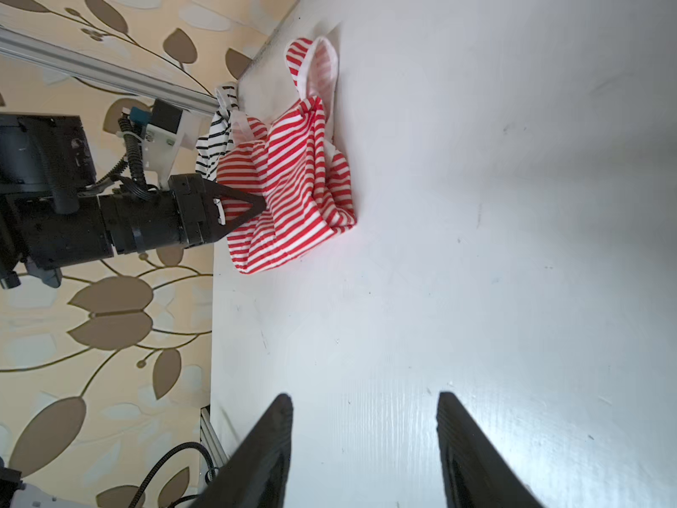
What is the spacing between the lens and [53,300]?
0.627 metres

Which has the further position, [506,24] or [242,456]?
[506,24]

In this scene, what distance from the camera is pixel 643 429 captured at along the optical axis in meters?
0.109

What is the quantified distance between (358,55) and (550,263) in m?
0.238

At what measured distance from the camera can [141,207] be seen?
30.9 cm

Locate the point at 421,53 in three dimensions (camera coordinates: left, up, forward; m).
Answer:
(-0.062, 0.141, 0.203)

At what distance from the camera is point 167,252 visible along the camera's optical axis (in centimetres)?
73.3

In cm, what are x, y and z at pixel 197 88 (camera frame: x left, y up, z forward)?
(32.6, 36.5, 68.8)

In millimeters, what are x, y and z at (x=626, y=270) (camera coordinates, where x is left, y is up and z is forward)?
(-126, -7, 113)

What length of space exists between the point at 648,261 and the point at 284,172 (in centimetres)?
32.9

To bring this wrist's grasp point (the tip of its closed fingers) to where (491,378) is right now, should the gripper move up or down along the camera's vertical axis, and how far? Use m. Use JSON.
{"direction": "down", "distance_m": 0.021}

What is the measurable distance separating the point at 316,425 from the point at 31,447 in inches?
26.43

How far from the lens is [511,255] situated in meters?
0.152

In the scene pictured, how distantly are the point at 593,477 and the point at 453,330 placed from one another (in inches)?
3.45

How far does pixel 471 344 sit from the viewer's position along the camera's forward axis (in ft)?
0.562

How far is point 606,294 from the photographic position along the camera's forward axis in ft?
0.389

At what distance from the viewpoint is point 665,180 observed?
103 millimetres

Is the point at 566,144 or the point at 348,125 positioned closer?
the point at 566,144

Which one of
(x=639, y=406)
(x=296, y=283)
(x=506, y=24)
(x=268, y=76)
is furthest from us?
(x=268, y=76)

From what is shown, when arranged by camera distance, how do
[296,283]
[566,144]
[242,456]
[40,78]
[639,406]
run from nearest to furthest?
[242,456] → [639,406] → [566,144] → [296,283] → [40,78]

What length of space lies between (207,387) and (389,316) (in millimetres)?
750

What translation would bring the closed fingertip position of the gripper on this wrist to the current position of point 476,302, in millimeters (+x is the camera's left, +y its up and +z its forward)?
(-78, 20, 74)

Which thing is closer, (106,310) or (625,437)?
(625,437)

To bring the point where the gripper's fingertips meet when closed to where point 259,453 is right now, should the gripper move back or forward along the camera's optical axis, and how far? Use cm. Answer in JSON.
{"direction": "back", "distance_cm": 2.6}

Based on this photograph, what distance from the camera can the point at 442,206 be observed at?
0.188 metres

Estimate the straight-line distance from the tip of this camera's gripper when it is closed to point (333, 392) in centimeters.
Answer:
21.7

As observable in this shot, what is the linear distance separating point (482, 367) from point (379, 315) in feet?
0.300
